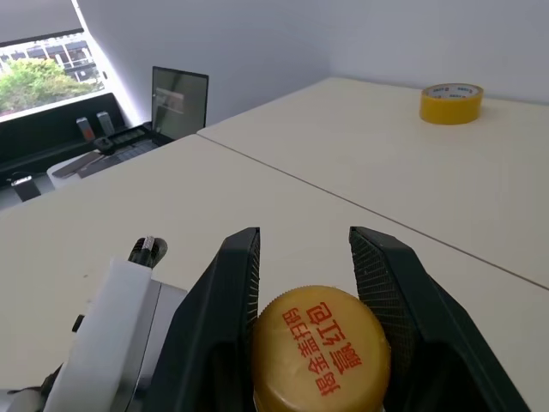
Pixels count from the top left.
Operator: Depth reading at the spot at (235, 304)? Round it. Write numbers in words.
Robot: Six centimetres.
Operator: I need to know which of the spot at (431, 239) and the spot at (392, 276) is farther from the camera.
Robot: The spot at (431, 239).
Operator: Straight-line distance, the spot at (392, 276) to the spot at (431, 239)? Round it. Write numbers in words.
Robot: Twenty-seven centimetres.
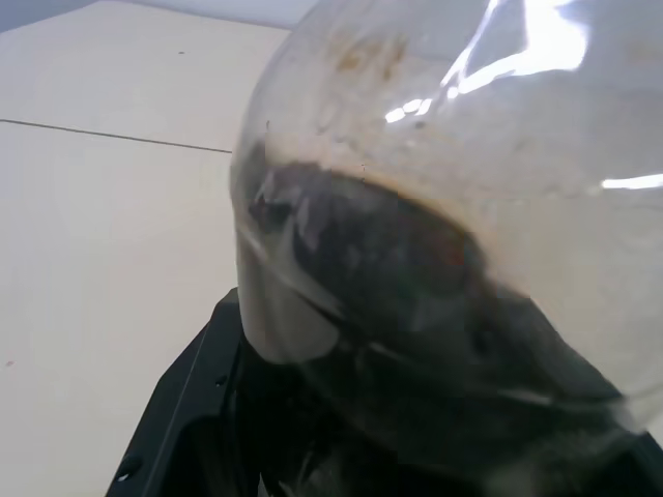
Operator: Depth reading at the spot at (242, 370)? Round it. Write numbers in words.
Robot: Seven centimetres.
Operator: Straight-line distance, the spot at (180, 413) to the spot at (242, 370)? Round it. Write numbers in words.
Robot: One centimetre.
